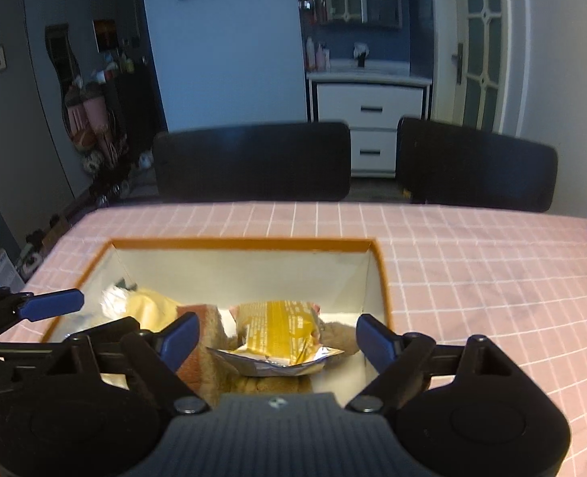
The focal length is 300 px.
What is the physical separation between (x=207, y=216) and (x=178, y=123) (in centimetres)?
155.8

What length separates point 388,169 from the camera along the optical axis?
6.456 feet

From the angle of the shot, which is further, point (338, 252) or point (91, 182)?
point (91, 182)

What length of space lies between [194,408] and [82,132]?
2947 millimetres

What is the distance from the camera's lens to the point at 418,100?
1.632 m

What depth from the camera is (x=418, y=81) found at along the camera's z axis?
1565mm

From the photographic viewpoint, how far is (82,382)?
5.3cm

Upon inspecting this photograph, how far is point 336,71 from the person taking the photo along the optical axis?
68.24 inches

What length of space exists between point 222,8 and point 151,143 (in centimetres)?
196.2

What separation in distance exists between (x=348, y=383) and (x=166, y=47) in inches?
77.17

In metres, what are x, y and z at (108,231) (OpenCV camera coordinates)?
(-0.365, -0.016, 0.518)

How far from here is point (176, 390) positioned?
0.060 m

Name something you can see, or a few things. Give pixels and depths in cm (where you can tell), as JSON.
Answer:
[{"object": "white drawer cabinet", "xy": [368, 116], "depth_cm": 174.9}, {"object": "yellow snack packet", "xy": [280, 333]}, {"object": "orange-rimmed cardboard box", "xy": [244, 244], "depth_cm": 28.6}]

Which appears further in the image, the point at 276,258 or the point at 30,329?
the point at 30,329

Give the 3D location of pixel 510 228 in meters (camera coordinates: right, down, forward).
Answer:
(0.407, -0.023, 0.457)

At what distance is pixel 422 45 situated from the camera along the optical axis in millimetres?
1581

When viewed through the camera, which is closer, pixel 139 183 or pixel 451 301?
pixel 451 301

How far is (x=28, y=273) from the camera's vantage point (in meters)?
1.374
